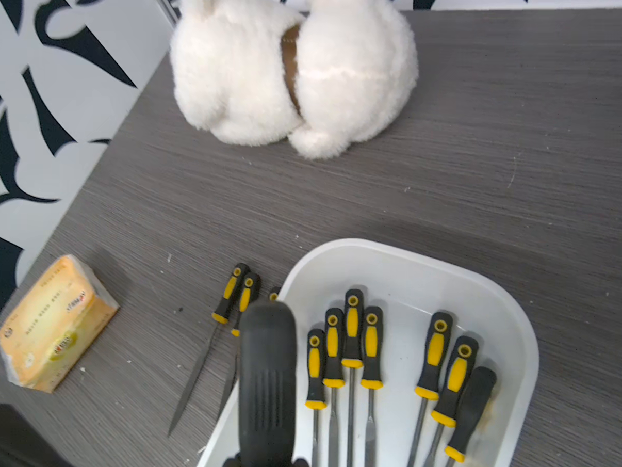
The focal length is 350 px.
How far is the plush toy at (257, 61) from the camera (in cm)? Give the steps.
True size ≈ 22.3 cm
Edges: (170, 61), (416, 61)
Size in pixels = 416 − 170 = 246 px
Depth = focal length × true size / size in pixels = 350 × 22.3 / 246 = 31.7 cm
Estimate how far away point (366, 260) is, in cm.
26.4
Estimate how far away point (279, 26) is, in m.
0.308
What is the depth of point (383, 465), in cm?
25.6
